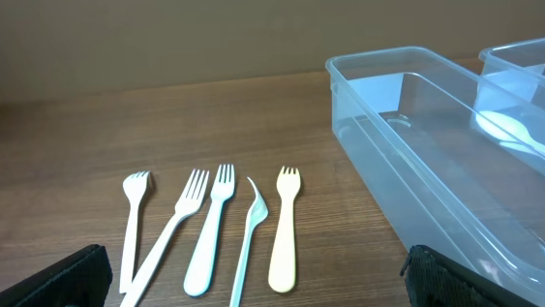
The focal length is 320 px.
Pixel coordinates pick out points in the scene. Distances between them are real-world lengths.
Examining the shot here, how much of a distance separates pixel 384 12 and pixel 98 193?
537 millimetres

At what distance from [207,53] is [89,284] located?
1.783 feet

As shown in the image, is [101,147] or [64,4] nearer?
[101,147]

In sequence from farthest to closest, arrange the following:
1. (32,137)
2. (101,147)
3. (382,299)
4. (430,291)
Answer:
(32,137), (101,147), (382,299), (430,291)

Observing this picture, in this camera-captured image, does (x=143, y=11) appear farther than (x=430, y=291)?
Yes

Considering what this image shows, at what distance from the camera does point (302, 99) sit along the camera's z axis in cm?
52.4

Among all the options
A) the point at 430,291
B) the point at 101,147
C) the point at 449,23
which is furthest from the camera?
the point at 449,23

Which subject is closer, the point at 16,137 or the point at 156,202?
the point at 156,202

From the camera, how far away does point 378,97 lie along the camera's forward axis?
435 millimetres

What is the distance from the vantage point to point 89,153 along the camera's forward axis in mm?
436

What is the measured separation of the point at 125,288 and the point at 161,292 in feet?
0.104

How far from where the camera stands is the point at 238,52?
22.77 inches

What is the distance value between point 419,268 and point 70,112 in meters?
0.615

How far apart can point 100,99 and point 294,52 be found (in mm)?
378

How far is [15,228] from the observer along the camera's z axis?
32.9 cm

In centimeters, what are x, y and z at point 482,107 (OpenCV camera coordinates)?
(21.8, -4.8, 33.3)

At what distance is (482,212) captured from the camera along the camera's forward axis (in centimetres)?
31.2

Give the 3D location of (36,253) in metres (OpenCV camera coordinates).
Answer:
(-0.234, 0.099, 0.301)

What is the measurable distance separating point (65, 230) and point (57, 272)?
0.308 meters

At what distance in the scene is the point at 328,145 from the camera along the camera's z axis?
415 mm

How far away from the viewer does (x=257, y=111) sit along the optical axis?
500 mm

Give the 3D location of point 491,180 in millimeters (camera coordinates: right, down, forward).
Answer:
(234, 29, 344)

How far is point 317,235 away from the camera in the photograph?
0.986 ft
